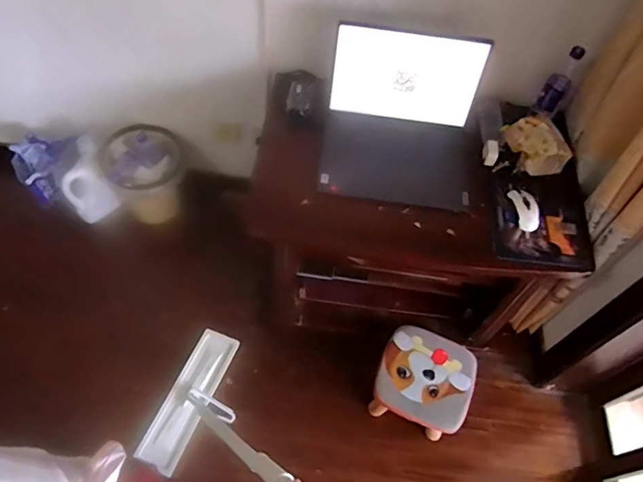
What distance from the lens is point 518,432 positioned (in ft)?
5.052

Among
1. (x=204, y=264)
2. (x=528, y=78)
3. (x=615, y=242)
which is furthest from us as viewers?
(x=204, y=264)

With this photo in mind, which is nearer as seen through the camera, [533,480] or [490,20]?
[490,20]

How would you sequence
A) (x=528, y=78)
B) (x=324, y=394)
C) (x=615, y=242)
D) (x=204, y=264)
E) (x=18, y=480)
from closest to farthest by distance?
(x=18, y=480) → (x=615, y=242) → (x=528, y=78) → (x=324, y=394) → (x=204, y=264)

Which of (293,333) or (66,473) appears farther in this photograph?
(293,333)

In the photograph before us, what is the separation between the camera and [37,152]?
5.112 feet

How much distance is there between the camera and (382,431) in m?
1.365

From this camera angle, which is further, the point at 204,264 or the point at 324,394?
the point at 204,264

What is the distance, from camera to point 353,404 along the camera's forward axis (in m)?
1.399

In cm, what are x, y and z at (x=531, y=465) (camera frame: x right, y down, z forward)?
(61.8, 66.1, 149.8)

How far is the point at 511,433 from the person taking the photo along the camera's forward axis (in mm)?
1552

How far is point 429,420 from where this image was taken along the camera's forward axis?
134.1 cm

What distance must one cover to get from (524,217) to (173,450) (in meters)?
1.062

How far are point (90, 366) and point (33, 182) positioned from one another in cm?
61.5

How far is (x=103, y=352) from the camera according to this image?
1.610m

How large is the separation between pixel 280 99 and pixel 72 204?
0.790 meters

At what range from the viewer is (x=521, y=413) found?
1.547 meters

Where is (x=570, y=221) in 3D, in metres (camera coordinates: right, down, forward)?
(0.579, -0.045, 1.187)

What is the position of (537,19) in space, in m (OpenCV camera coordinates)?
(0.472, -0.483, 1.115)

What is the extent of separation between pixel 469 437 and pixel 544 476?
238mm

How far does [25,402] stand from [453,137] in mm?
1505

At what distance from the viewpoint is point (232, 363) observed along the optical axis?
148.0 cm

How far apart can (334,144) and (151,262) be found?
77.8 centimetres
